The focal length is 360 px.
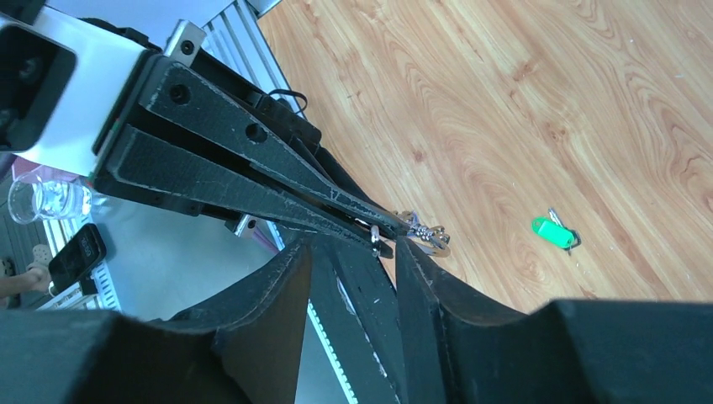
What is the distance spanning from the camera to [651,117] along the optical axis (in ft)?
1.341

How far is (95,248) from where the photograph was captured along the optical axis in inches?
25.78

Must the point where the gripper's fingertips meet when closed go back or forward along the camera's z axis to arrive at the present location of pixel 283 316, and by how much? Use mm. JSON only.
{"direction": "back", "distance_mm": 56}

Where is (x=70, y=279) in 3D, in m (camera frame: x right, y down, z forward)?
(-0.530, 0.150, 0.669)

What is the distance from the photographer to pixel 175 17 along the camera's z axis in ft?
1.954

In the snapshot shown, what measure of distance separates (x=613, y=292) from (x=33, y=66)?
1.696ft

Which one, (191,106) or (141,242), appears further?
(141,242)

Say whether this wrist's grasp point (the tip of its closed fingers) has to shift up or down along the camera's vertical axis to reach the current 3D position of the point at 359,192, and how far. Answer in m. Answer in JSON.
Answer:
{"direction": "up", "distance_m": 0.022}

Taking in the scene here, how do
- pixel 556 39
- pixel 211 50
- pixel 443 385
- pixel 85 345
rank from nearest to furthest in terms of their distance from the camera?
pixel 85 345 < pixel 443 385 < pixel 556 39 < pixel 211 50

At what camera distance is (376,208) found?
16.5 cm

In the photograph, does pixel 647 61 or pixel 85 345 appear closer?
pixel 85 345

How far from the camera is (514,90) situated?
459 millimetres

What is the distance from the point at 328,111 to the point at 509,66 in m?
0.256

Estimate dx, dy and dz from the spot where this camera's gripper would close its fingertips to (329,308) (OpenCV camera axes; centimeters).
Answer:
(-2.8, 13.6, 36.3)

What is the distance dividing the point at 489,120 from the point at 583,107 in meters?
0.107

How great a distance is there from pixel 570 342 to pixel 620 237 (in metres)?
0.474

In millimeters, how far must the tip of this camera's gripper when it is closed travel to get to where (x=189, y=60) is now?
100

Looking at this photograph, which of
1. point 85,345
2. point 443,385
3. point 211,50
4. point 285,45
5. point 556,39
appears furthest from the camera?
point 211,50

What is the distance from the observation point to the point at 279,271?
10.2 cm

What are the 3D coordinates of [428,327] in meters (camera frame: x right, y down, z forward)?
(0.016, 0.028, 0.079)

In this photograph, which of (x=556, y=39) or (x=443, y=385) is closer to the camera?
(x=443, y=385)

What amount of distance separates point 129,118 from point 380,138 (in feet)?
1.313

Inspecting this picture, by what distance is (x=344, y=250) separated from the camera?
1.682ft

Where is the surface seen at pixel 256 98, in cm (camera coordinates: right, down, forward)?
(-4.9, -5.1, 18.2)

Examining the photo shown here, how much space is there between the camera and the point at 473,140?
0.471m

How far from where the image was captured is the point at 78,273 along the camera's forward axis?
2.172 feet

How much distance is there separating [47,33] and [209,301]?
0.109m
